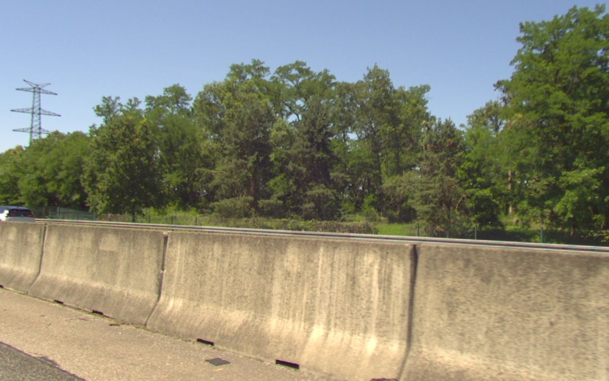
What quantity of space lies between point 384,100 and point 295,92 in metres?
13.0

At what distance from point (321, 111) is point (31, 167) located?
133ft

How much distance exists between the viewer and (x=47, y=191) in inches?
2890

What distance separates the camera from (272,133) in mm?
74702

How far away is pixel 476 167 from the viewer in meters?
60.9

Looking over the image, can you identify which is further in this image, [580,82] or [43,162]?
[43,162]

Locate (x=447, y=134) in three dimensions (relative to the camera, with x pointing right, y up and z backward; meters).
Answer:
(16.43, 6.30, -61.93)

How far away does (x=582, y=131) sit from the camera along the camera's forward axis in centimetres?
5992

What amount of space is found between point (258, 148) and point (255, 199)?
5696mm

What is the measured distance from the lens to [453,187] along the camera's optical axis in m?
59.4

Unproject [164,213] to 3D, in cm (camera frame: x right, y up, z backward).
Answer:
(-1996, -322, -7696)

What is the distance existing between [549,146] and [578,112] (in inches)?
172

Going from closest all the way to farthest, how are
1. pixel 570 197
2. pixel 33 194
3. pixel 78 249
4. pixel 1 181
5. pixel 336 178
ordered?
pixel 78 249, pixel 570 197, pixel 336 178, pixel 33 194, pixel 1 181

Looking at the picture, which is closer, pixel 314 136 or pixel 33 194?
pixel 314 136

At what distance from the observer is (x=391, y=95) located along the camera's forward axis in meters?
78.6

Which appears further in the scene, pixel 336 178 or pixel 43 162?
pixel 43 162

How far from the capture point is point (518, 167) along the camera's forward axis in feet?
204

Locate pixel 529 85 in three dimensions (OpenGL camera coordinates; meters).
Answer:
(23.19, 10.53, -55.58)

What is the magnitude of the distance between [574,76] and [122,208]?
5139cm

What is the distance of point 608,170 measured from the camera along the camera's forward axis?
175ft

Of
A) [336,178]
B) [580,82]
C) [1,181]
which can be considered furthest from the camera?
[1,181]

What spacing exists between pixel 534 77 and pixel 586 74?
5.26 metres

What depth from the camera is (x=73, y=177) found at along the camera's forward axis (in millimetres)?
72455
